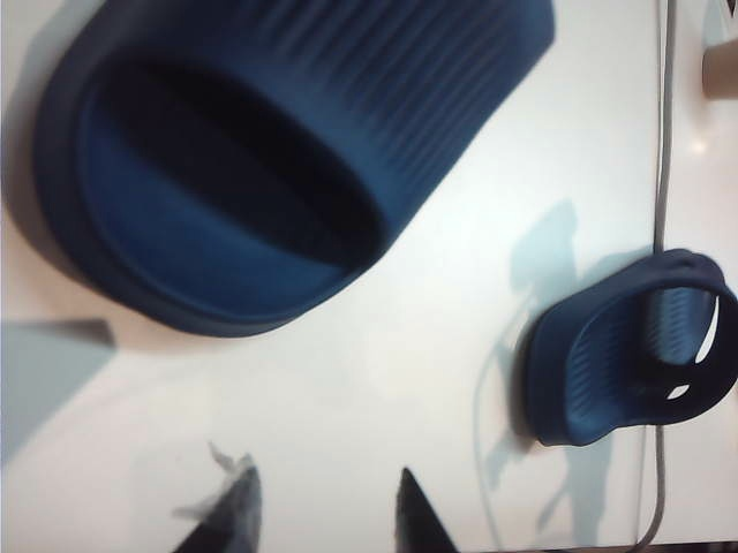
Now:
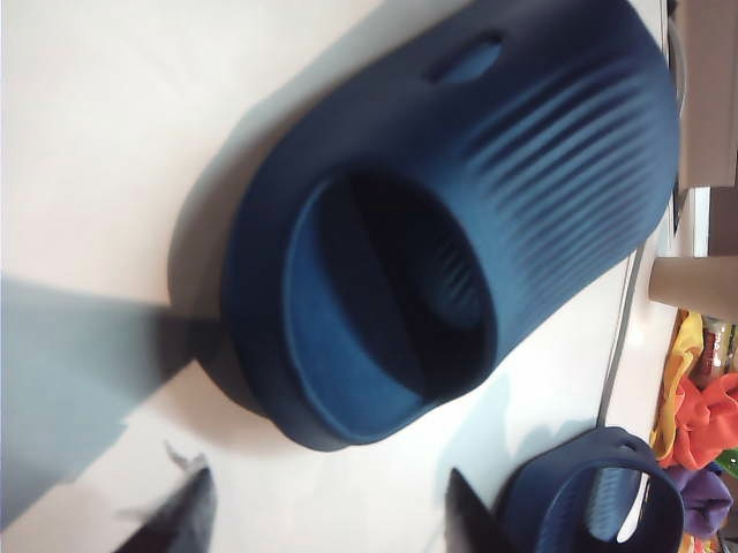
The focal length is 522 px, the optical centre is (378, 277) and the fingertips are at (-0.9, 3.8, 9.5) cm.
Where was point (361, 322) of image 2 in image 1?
[238, 211]
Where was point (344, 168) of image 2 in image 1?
[111, 63]
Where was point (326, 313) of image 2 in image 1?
[183, 211]
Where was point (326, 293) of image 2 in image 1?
[174, 190]
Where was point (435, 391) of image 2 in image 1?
[357, 259]
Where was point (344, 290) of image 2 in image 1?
[199, 186]
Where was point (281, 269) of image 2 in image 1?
[82, 181]
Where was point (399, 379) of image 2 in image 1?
[310, 255]
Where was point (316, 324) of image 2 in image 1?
[169, 225]
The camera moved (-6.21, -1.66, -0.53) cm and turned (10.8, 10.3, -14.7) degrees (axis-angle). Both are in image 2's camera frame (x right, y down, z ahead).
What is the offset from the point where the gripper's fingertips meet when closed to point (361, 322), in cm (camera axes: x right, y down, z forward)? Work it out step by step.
Match in image 1: (238, 211)
Lens distortion: small
With the camera's turn undone = (238, 211) rotated by (-10.8, -10.3, 14.7) degrees = (145, 260)
Shift in x = 145 - 361 = -216 px
Pixels from centre = 145 - 378 = -233 px
Depth = (focal length * move right - pixels from centre * move ahead) / shift = (522 * (-6.21) - (-233) * (-0.53)) / (-216) = (-3241.62 - 123.49) / (-216) = -3365.11 / (-216) = 15.6 cm
Right of the camera = (x - centre x) * depth / focal length = (361 - 378) * 15.6 / 522 = -0.5 cm
Down from the camera = (y - centre y) * depth / focal length = (322 - 277) * 15.6 / 522 = 1.3 cm
Offset = (right, down, depth) - fingertips = (-0.5, 1.3, 15.6) - (-0.9, 3.8, 9.5) = (0.4, -2.5, 6.1) cm
Between the fingers? no
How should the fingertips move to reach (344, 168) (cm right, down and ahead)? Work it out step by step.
Match in image 1: (111, 63)
Lens distortion: small
With the camera's turn undone = (111, 63) rotated by (-10.8, -10.3, 14.7) degrees = (61, 81)
Shift in x = 61 - 344 = -283 px
Pixels from centre = 61 - 378 = -317 px
Depth = (focal length * move right - pixels from centre * move ahead) / shift = (522 * (-6.21) - (-317) * (-0.53)) / (-283) = (-3241.62 - 168.01) / (-283) = -3409.63 / (-283) = 12.0 cm
Right of the camera = (x - centre x) * depth / focal length = (344 - 378) * 12.0 / 522 = -0.8 cm
Down from the camera = (y - centre y) * depth / focal length = (168 - 277) * 12.0 / 522 = -2.5 cm
Offset = (right, down, depth) - fingertips = (-0.8, -2.5, 12.0) - (-0.9, 3.8, 9.5) = (0.1, -6.3, 2.5) cm
Between the fingers? no
